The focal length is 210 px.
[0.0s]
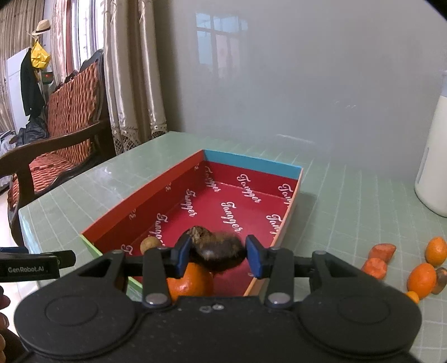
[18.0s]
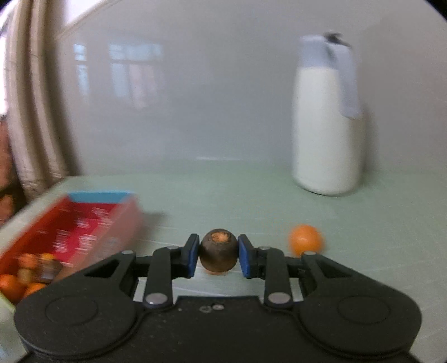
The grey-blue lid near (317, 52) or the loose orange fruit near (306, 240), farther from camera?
the grey-blue lid
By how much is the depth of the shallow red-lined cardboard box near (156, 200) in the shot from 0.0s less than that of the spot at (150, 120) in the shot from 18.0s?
21.3 centimetres
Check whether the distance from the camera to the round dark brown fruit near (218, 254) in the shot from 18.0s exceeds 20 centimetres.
no
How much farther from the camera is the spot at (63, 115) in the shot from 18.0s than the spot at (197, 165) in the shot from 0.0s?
22.0 centimetres
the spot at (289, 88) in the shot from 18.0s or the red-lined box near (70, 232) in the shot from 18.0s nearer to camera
the red-lined box near (70, 232) in the shot from 18.0s
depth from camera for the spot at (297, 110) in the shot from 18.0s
approximately 30.6 centimetres
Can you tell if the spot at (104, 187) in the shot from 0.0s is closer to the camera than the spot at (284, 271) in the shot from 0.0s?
no
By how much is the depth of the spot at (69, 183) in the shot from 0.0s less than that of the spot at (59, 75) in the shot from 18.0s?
9.5 centimetres
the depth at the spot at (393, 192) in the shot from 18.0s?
approximately 28.7 centimetres
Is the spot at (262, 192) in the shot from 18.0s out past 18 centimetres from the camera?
yes
